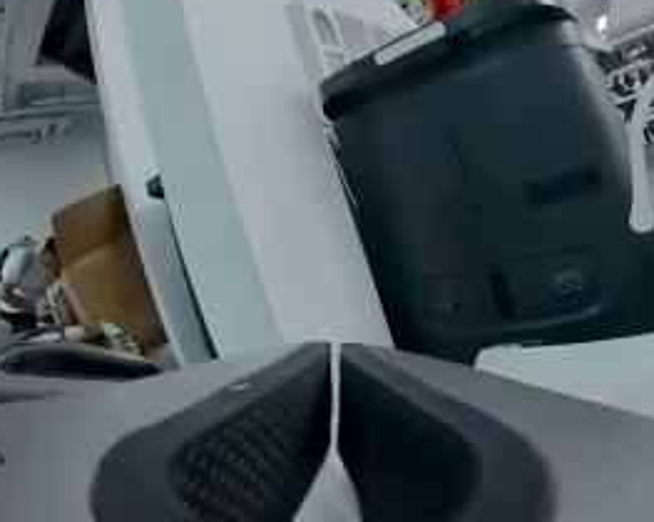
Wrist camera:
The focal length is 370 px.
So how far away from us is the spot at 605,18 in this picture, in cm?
It's 395.4 centimeters away.
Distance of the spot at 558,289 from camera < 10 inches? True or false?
false
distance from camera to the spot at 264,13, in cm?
I'd say 59.7 centimeters.
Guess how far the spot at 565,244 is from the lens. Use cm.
56.2 centimeters, roughly.
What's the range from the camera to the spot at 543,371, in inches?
The camera is 19.1 inches from the spot at 543,371.
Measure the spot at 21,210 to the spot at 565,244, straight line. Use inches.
Approximately 160.8 inches.
